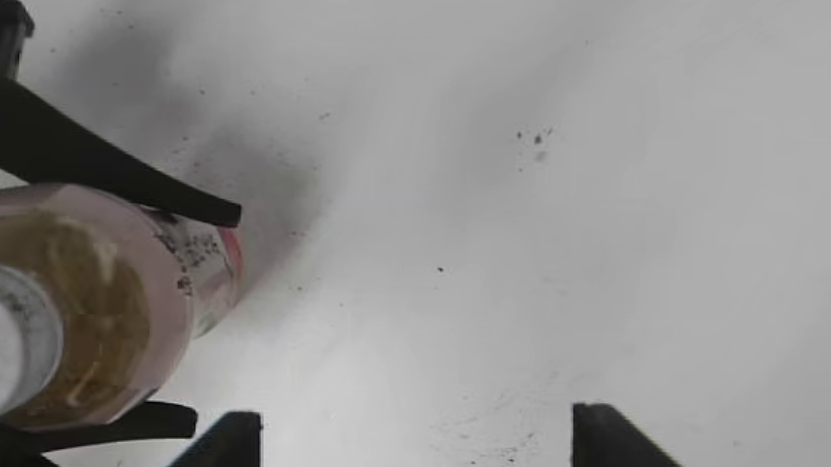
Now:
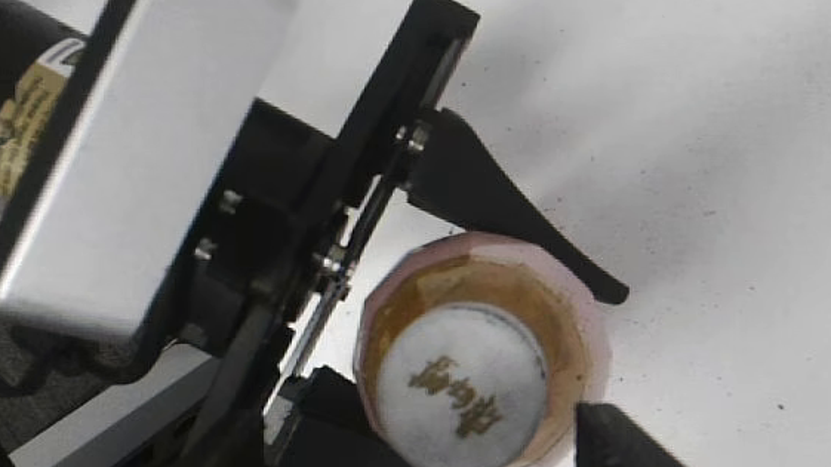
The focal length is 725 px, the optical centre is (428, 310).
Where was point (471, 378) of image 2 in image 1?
out of view
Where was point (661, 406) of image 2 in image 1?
[341, 311]
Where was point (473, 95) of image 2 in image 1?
[72, 64]
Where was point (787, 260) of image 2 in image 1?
[404, 149]
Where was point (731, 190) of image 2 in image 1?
[338, 99]
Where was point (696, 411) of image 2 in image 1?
[372, 305]
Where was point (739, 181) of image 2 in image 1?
[343, 89]
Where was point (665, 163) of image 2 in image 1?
[274, 88]
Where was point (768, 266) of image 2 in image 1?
[390, 158]
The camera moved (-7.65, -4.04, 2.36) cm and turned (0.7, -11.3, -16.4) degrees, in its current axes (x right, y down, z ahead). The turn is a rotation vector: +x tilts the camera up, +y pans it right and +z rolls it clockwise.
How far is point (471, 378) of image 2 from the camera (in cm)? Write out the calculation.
Same point in image 1: out of view, so can't triangulate
Depth by eye: about 12.3 cm
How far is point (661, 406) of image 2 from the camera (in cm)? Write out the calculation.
Same point in image 1: (341, 311)
Lens distortion: small
Corrected for the turn = (341, 311) rotated by (-0.7, 11.3, 16.4) degrees = (485, 316)
Shift in x = 485 - 661 = -176 px
Pixels from centre = 485 - 428 = 57 px
Depth = (focal length * move right - pixels from centre * move ahead) / shift = (725 * (-7.65) - 57 * 2.36) / (-176) = (-5546.25 - 134.52) / (-176) = -5680.77 / (-176) = 32.3 cm
